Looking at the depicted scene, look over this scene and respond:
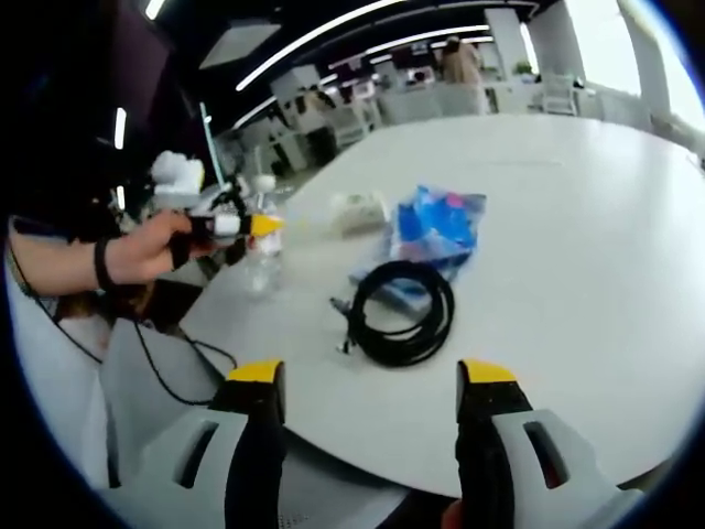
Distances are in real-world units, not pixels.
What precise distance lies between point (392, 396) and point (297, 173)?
425.1 cm

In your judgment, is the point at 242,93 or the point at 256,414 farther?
the point at 242,93

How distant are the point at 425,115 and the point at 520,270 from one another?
9.306 feet

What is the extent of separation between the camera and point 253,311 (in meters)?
0.334

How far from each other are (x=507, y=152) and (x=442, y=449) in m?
0.589

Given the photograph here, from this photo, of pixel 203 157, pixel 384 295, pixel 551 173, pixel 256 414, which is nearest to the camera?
pixel 256 414

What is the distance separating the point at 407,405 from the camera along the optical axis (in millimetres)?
169

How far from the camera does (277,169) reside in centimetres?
419.2

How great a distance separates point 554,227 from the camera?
0.243 meters

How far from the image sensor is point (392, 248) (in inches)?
11.86

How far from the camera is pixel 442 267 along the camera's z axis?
0.258m

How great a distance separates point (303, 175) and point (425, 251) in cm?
385.4

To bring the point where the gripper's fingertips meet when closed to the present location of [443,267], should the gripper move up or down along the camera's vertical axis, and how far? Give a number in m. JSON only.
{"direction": "up", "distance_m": 0.045}

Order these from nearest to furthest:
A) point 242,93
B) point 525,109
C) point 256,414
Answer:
1. point 256,414
2. point 525,109
3. point 242,93

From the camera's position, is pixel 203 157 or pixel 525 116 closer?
pixel 203 157

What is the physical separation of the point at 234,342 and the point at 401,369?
0.251m

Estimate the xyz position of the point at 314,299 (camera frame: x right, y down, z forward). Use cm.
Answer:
(-6.7, 5.5, 31.0)

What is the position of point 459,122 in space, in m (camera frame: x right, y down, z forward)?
(0.383, -0.542, 0.761)

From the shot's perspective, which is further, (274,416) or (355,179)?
(355,179)

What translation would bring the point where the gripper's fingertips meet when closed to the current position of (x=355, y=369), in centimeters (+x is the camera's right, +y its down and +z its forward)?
(-2.0, 5.5, 8.5)

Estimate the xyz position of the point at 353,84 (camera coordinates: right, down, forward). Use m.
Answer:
(-0.172, -2.746, 2.929)

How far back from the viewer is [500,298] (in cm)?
21.2

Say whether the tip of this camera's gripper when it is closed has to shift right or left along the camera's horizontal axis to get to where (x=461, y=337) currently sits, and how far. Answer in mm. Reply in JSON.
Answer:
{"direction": "right", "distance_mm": 81}

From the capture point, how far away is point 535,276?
0.689 ft

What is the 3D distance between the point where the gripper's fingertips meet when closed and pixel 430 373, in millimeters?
88

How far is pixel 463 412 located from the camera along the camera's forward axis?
6.8 cm

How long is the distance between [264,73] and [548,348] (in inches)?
204.51
